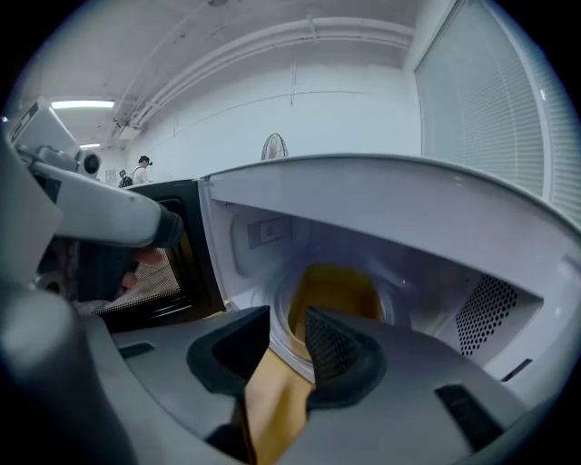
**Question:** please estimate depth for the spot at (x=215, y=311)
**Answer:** 218 mm

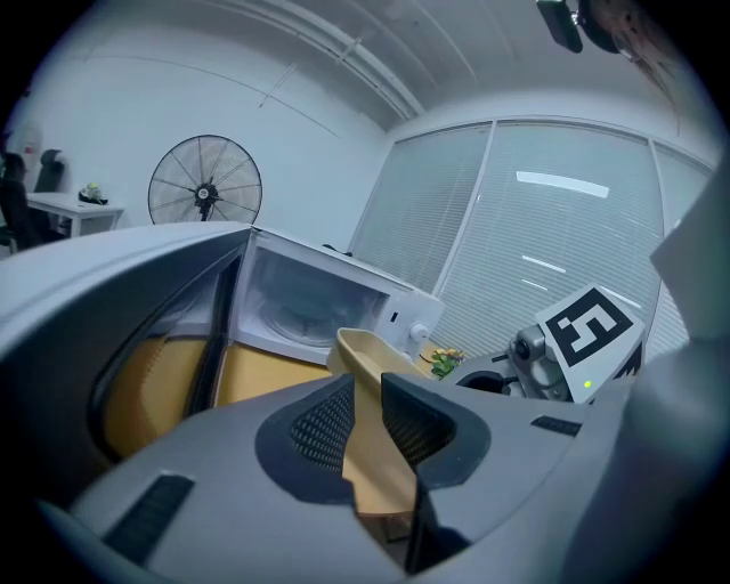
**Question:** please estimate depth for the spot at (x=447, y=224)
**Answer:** 1004 mm

